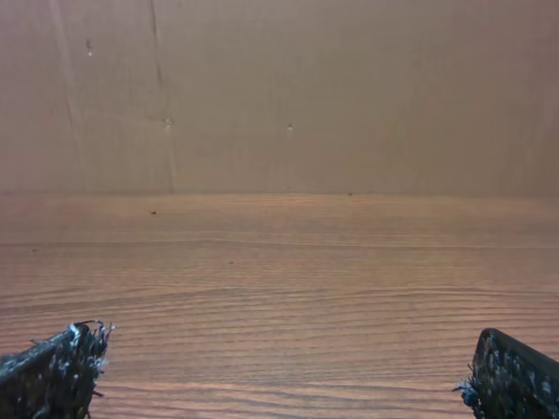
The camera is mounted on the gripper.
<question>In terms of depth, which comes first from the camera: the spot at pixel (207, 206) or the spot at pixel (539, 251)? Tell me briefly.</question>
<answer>Should be the spot at pixel (539, 251).</answer>
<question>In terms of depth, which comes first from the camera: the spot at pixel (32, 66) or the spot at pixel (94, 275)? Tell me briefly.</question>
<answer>Should be the spot at pixel (94, 275).</answer>
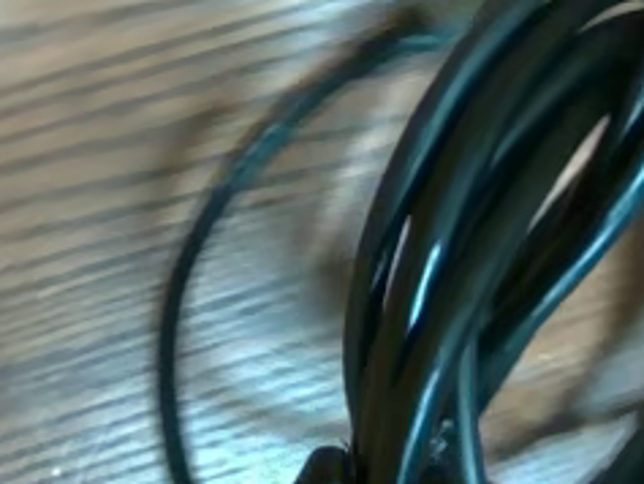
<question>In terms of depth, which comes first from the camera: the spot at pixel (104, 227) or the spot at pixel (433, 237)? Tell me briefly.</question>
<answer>Should be the spot at pixel (433, 237).</answer>
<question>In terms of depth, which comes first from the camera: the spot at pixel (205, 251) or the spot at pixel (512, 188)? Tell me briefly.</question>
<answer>Should be the spot at pixel (512, 188).</answer>
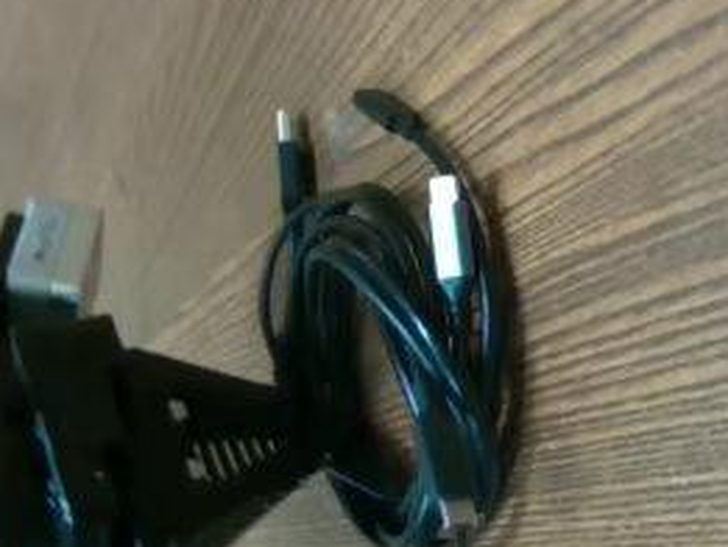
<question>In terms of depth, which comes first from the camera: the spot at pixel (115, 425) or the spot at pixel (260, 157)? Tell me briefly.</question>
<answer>Should be the spot at pixel (115, 425).</answer>
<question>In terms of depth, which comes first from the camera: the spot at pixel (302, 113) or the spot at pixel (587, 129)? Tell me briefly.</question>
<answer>Should be the spot at pixel (587, 129).</answer>
